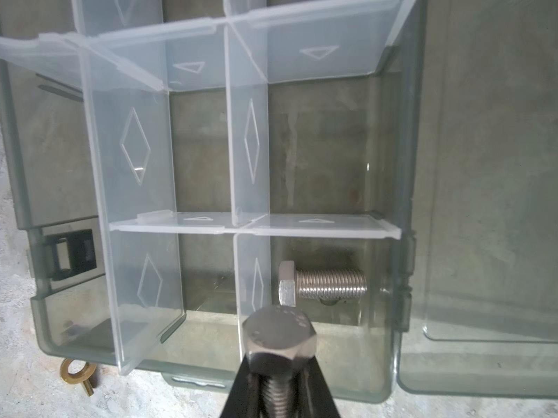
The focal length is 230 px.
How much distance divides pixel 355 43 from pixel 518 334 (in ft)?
0.56

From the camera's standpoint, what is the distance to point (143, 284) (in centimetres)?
13.0

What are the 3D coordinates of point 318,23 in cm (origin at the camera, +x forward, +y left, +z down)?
(9.0, -1.5, -6.3)

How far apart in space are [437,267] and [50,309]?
0.756ft

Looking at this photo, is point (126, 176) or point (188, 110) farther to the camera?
point (188, 110)

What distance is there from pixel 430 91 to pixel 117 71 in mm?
158

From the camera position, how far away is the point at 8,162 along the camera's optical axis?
0.414 feet

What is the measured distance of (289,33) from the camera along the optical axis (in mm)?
96

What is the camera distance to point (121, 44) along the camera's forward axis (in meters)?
0.10

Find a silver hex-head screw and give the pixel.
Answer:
(279, 336)

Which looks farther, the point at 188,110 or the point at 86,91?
the point at 188,110

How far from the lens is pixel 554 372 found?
0.13 meters

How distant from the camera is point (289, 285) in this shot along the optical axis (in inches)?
4.94

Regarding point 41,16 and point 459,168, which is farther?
point 41,16

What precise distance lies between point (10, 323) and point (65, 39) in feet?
0.82

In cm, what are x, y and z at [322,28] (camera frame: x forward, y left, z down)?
(9.3, -1.7, -6.4)

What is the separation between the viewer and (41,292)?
0.441 ft

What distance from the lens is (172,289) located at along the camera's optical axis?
154 millimetres
